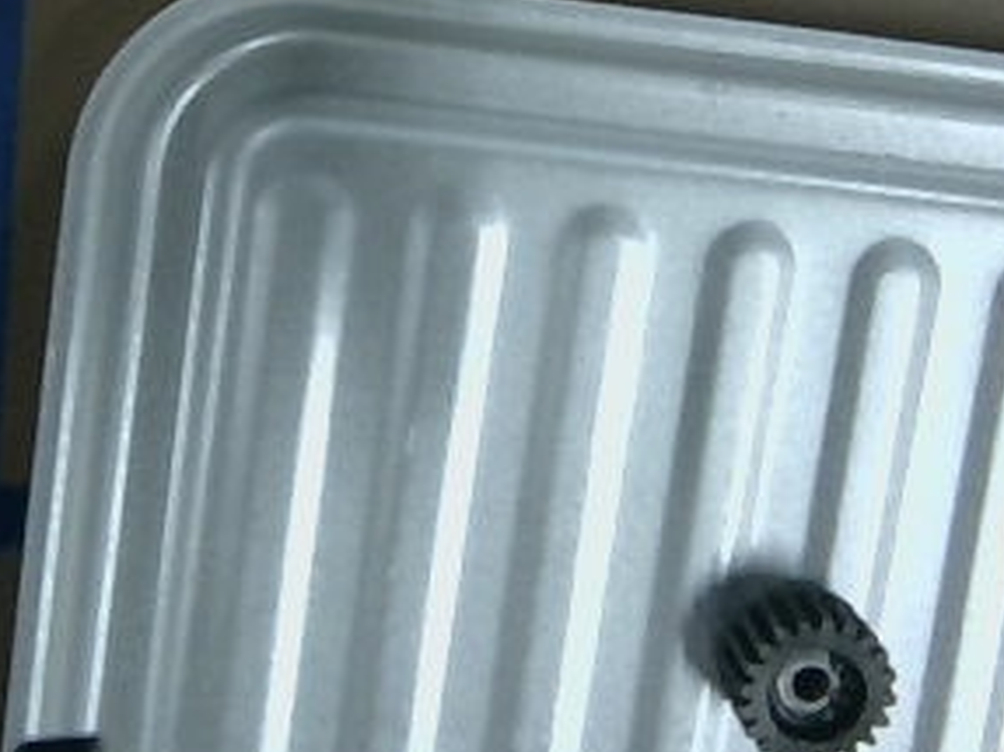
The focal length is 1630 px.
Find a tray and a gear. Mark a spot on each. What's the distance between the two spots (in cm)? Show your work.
Tray: pixel (495, 320), depth: about 21.7 cm
Gear: pixel (806, 669), depth: about 22.2 cm
Difference across the image: about 6.4 cm
Depth difference = 22.2 - 21.7 = 0.5 cm
Straight-line distance = sqrt(difference across the image^2 + depth difference^2) = sqrt(6.4^2 + 0.5^2) = 6.4 cm
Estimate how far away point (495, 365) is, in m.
0.22
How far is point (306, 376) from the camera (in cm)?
21.6
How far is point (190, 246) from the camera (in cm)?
21.1
